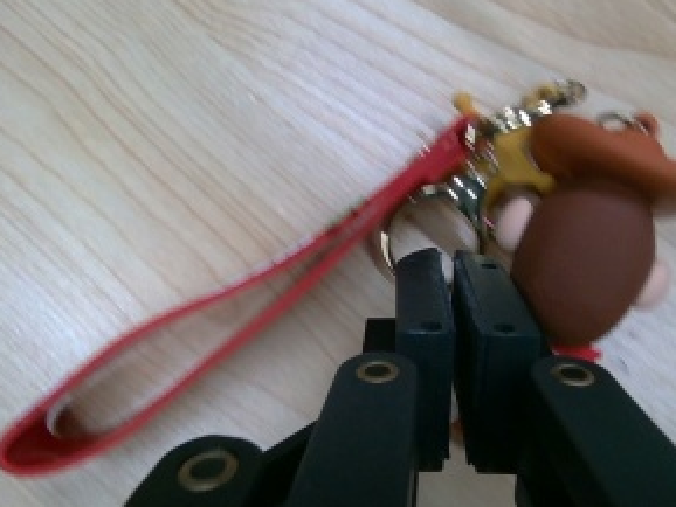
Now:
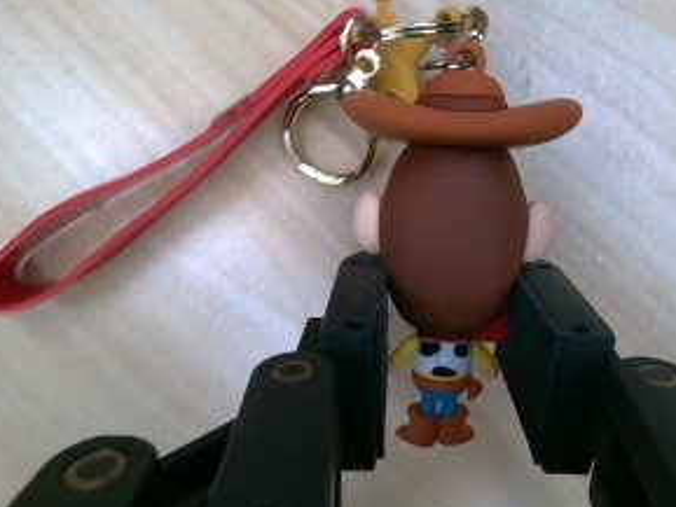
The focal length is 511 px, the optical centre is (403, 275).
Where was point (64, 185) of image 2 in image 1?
[120, 321]
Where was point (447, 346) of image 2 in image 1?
hidden
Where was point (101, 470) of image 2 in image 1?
on the gripper
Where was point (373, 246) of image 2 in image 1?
hidden
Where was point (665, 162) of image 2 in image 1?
out of view
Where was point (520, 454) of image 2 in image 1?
out of view
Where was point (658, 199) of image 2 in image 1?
out of view
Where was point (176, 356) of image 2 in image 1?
out of view
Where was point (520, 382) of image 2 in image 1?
on the gripper
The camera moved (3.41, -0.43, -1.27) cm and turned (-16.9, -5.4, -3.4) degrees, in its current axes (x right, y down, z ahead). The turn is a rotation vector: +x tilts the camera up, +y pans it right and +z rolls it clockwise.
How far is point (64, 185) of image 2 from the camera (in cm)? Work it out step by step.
Same point in image 1: (120, 321)
Lens distortion: small
Without the rotation = (120, 321) rotated by (16.9, 5.4, 3.4) degrees = (177, 155)
Disparity in x = 177 − 64 = 113 px
Pixels from centre = 177 − 403 = -226 px
Depth = (focal length × move right − pixels from centre × move ahead) ÷ disparity = (511 × 3.41 − (-226) × (-1.27)) ÷ 113 = (1742.51 − 287.02) ÷ 113 = 1455.49 ÷ 113 = 12.9 cm
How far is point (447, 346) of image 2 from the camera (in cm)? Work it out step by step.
Same point in image 1: hidden, so can't triangulate
Estimated depth ≈ 9.7 cm
